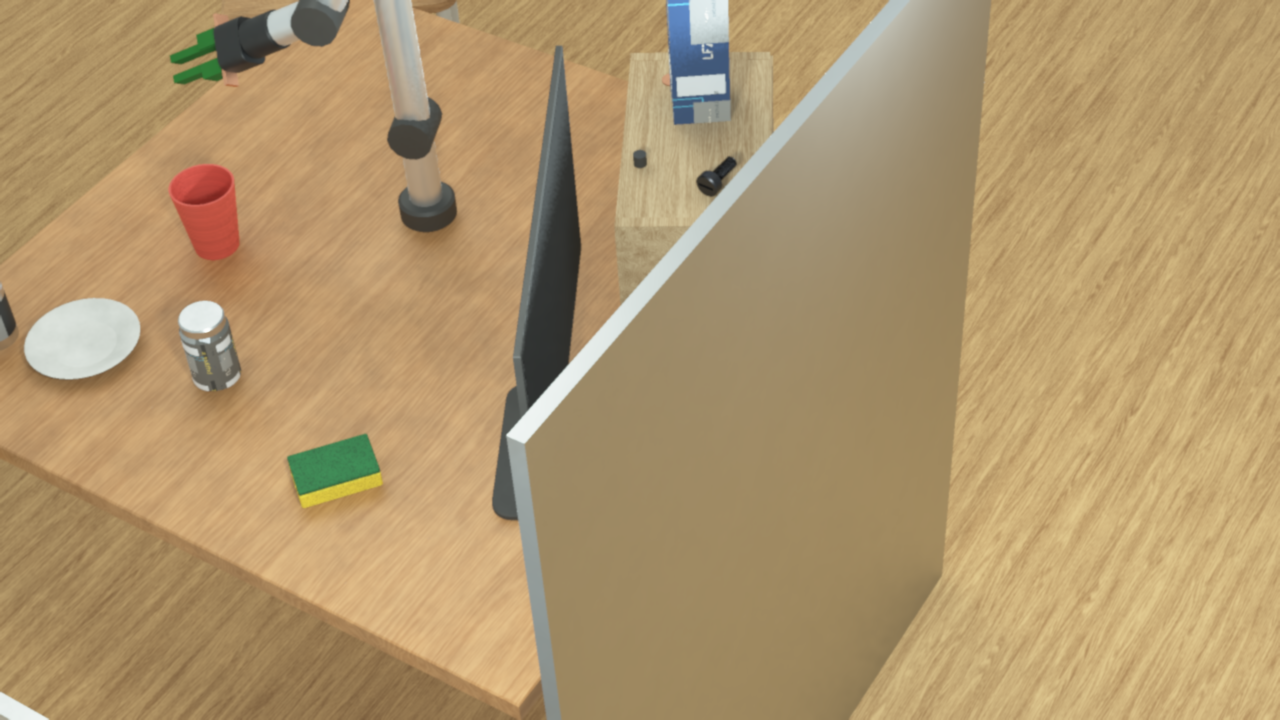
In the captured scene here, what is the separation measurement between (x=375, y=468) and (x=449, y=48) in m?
0.873

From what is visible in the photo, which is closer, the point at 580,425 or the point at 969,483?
the point at 580,425

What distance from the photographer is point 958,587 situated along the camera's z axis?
132.28 inches

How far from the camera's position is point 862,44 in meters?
2.271

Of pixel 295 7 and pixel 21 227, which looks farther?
pixel 21 227

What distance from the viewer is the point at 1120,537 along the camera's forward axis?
3.417 metres

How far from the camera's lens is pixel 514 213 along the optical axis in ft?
9.232

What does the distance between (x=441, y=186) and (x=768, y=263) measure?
2.305 feet

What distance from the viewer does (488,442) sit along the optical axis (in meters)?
2.514

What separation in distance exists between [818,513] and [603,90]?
0.727 metres

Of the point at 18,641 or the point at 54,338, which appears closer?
the point at 54,338

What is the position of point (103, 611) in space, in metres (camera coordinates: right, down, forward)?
(-0.893, 0.419, 3.415)

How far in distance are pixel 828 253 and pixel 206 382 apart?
0.804 meters

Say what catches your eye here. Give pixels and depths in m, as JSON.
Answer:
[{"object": "jar", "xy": [209, 346], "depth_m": 2.538}, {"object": "sponge", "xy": [334, 470], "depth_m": 2.455}]

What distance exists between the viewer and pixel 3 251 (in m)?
4.072

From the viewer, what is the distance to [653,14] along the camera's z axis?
452.4 cm

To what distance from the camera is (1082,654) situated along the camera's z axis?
3.253 meters

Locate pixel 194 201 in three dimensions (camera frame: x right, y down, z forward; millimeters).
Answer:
(-603, -214, 2776)
